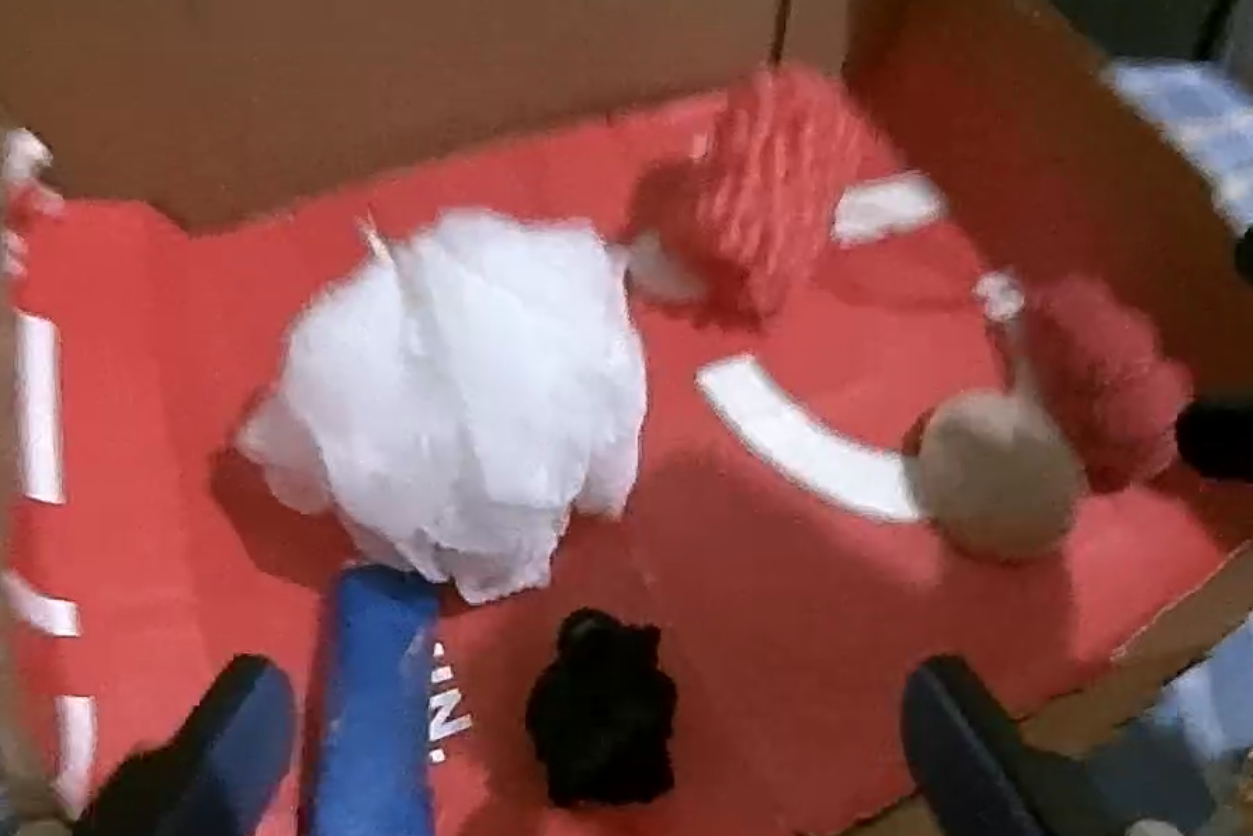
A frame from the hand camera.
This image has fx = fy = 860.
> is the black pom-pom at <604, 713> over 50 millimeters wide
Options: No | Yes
No
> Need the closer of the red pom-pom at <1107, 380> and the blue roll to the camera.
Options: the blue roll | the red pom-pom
the blue roll
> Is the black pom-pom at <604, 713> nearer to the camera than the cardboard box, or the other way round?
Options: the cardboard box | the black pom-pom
the black pom-pom
